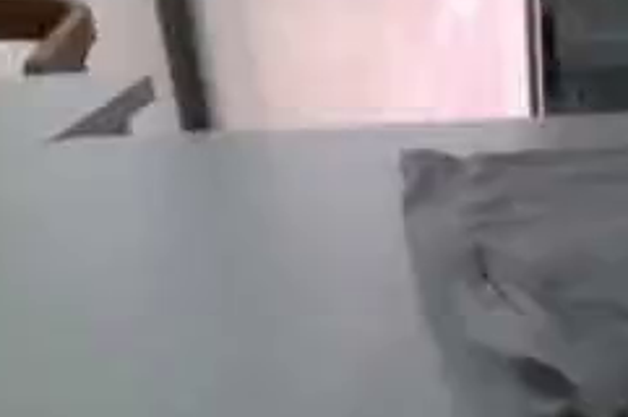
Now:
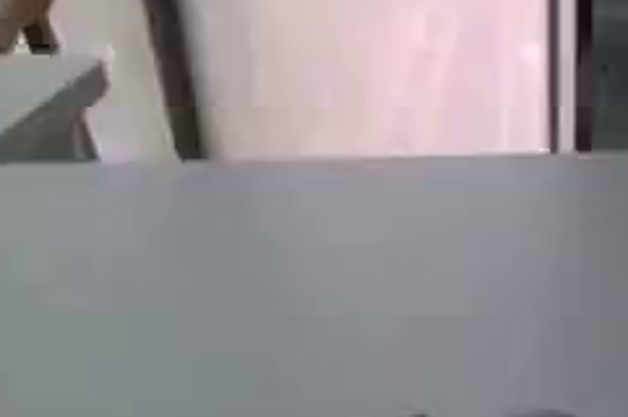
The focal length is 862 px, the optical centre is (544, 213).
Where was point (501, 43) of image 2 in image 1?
[489, 78]
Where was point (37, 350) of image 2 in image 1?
[126, 237]
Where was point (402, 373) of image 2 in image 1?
[379, 240]
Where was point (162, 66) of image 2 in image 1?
[182, 108]
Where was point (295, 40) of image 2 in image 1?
[302, 82]
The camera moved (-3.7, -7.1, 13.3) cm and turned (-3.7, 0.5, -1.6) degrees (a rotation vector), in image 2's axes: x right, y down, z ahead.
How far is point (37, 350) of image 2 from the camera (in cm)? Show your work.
In image 1: (126, 237)
Lens distortion: small
With the camera's turn undone = (126, 237) rotated by (3.7, -0.5, 1.6) degrees = (117, 169)
Disparity in y = 169 − 350 = -181 px
Pixels from centre = 169 − 213 = -44 px
Depth = (focal length × move down − pixels from centre × move ahead) / disparity = (862 × (-7.1) − (-44) × 13.3) / (-181) = (-6120.2 − (-585.2)) / (-181) = -5535 / (-181) = 30.6 cm
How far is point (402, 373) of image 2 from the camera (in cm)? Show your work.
In image 1: (379, 240)
Lens distortion: small
With the camera's turn undone = (379, 240) rotated by (3.7, -0.5, 1.6) degrees = (371, 180)
Disparity in y = 180 − 373 = -193 px
Pixels from centre = 180 − 213 = -33 px
Depth = (focal length × move down − pixels from centre × move ahead) / disparity = (862 × (-7.1) − (-33) × 13.3) / (-193) = (-6120.2 − (-438.9)) / (-193) = -5681.3 / (-193) = 29.4 cm
